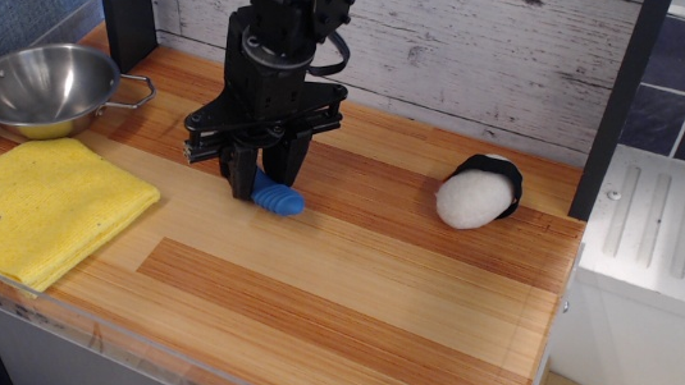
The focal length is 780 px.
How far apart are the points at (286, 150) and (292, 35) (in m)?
0.098
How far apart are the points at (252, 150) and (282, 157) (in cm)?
3.9
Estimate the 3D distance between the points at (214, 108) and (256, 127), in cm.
3.2
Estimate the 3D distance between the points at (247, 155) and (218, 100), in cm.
3.6
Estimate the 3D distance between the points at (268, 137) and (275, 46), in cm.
7.2
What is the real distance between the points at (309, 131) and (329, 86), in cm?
3.1
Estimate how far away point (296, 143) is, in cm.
46.4
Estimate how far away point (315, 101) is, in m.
0.457
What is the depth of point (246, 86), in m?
0.437
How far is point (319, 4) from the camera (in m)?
0.377
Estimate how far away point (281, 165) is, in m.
0.490
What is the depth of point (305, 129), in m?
0.461
